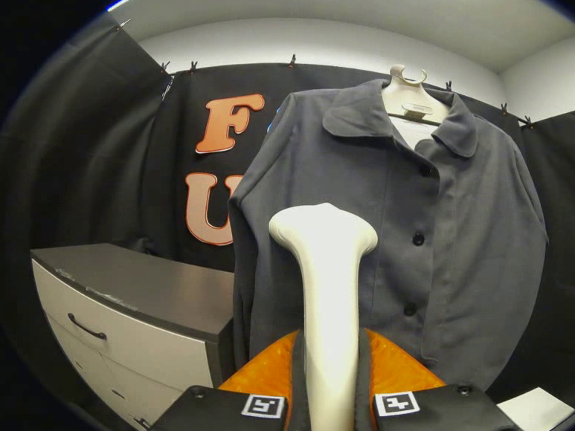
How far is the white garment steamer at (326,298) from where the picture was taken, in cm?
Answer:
12.5 centimetres
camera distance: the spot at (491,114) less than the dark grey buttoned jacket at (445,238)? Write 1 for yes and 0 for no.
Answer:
0
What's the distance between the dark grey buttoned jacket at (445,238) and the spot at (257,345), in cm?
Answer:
25.6 centimetres
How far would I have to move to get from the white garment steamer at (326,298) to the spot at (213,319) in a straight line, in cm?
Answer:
21.0 centimetres
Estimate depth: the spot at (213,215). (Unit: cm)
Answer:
93.0 centimetres
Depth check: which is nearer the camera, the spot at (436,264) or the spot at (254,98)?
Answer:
The spot at (436,264)
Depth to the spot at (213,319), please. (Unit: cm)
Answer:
27.0 centimetres
